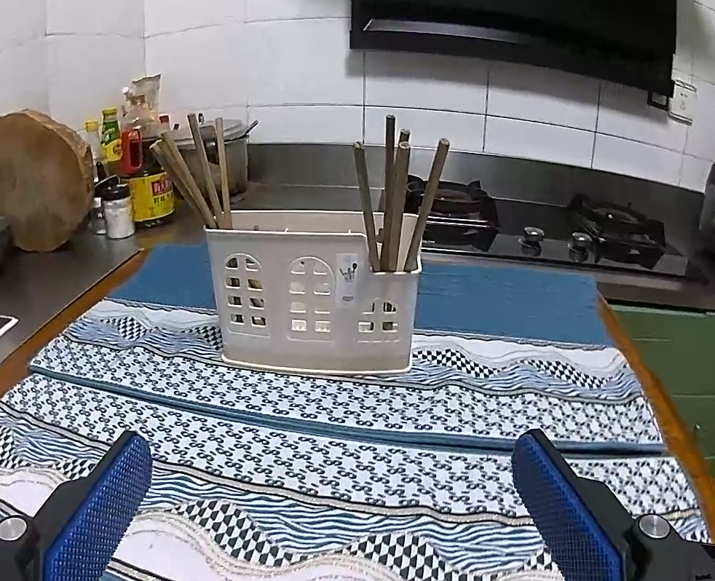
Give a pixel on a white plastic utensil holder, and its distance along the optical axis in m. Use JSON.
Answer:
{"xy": [314, 301], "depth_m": 0.399}

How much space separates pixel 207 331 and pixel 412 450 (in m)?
0.271

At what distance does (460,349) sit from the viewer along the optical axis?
1.534 feet

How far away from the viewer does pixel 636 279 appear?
2.446ft

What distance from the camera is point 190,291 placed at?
58.1 centimetres

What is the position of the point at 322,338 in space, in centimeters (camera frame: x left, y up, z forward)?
(3.2, -4.5, 41.6)

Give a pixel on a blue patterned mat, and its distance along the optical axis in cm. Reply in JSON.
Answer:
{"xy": [330, 542], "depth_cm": 26.6}

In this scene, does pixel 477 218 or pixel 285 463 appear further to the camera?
pixel 477 218

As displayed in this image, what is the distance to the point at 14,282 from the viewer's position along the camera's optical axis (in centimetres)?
65.2

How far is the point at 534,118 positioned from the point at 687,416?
861mm

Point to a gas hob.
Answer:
(550, 228)

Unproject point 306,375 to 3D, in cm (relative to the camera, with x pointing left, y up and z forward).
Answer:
(4.9, -8.3, 43.1)

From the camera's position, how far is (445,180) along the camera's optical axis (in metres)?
1.179

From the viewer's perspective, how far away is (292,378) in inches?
16.66

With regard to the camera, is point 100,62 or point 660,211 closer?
point 100,62

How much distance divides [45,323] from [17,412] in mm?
227

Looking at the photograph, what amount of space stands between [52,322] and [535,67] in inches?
48.20

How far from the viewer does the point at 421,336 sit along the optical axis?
0.496 m

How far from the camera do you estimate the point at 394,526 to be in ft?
0.919

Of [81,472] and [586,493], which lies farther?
[81,472]
